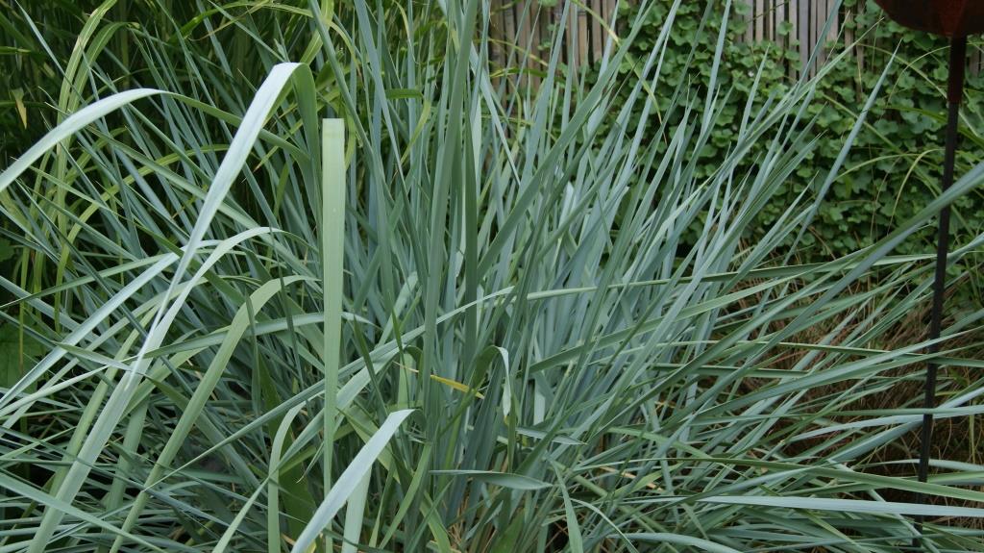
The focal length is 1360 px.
Determine whether the black metal rod is wider than 0.03 metres. True or false? False.
Depth to the black metal rod, please. Give it in m. About 1.86 metres.
